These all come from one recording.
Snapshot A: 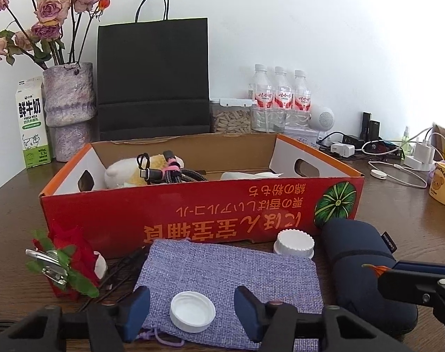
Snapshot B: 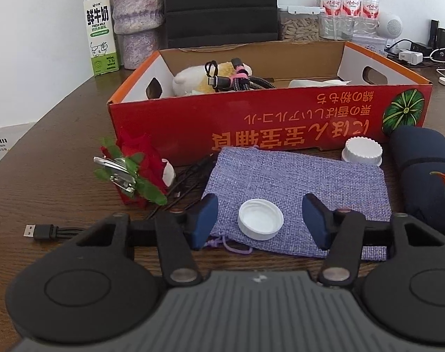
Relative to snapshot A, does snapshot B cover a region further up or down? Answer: down
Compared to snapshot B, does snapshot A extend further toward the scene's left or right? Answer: right
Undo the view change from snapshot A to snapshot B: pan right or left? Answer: right
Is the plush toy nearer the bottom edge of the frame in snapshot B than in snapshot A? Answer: no
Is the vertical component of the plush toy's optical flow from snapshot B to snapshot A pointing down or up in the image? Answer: down
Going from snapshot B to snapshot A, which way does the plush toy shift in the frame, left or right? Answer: left
